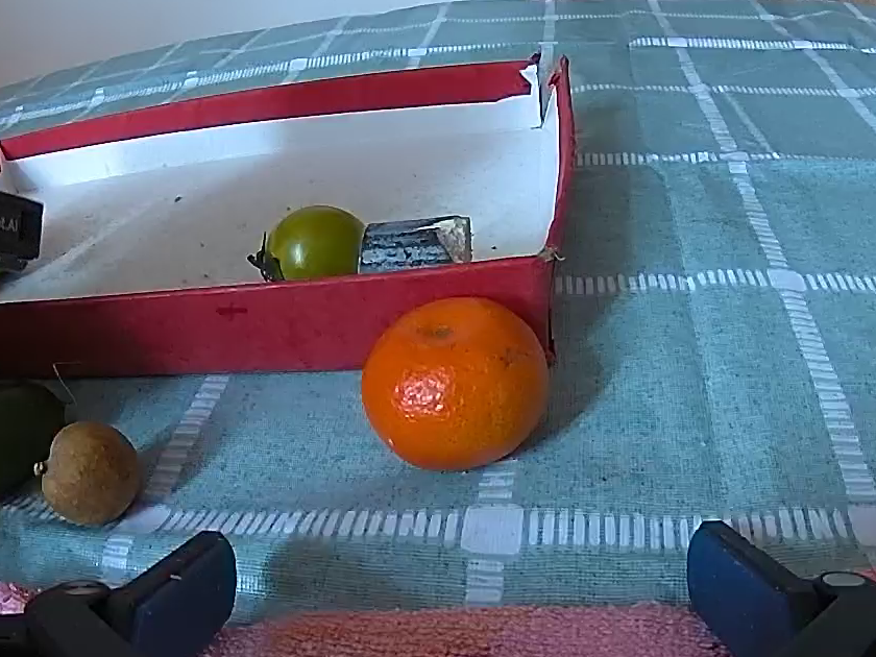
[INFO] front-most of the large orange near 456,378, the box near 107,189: The large orange
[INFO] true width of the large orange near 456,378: 0.044 m
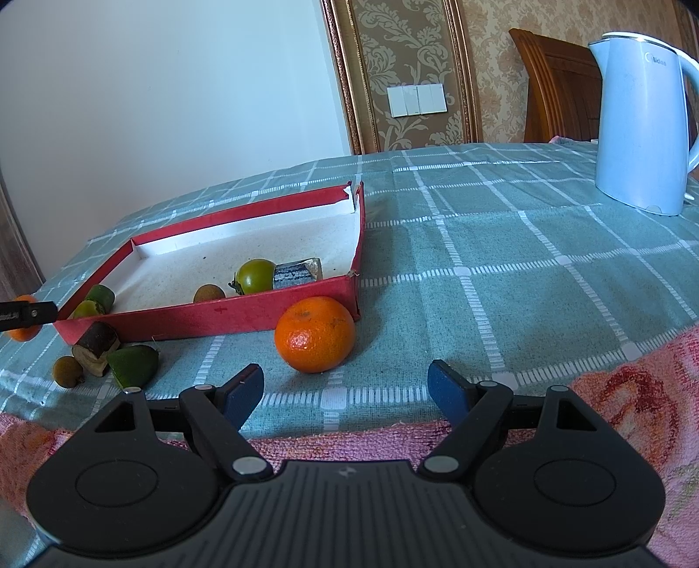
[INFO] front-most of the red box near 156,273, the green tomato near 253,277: The green tomato
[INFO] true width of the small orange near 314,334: 0.044 m
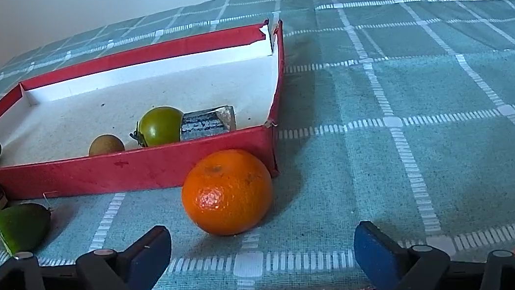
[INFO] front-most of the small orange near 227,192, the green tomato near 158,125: The small orange
